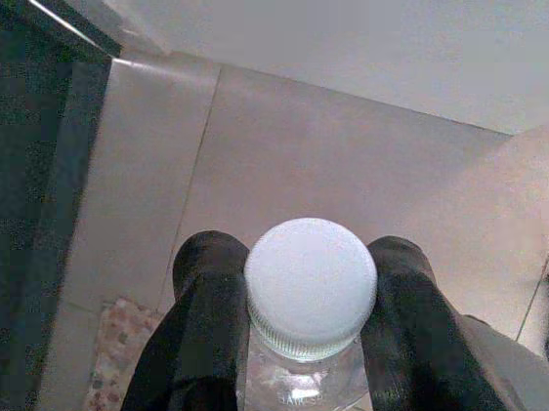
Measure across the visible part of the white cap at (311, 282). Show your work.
Actual span ≈ 3.0 cm
Endpoints: (304, 219), (320, 359)
Span in pixels = √((320 − 304)² + (359 − 219)²) = 141 px
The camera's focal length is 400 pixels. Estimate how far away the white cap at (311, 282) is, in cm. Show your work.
Distance from the camera = focal length × actual span ÷ span in pixels = 400 × 3.0 ÷ 141 = 8.5 cm
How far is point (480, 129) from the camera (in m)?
0.598
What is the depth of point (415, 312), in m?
0.068
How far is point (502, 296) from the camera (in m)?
0.614
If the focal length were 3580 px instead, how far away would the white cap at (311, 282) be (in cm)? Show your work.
Distance from the camera = focal length × actual span ÷ span in pixels = 3580 × 3.0 ÷ 141 = 76.2 cm
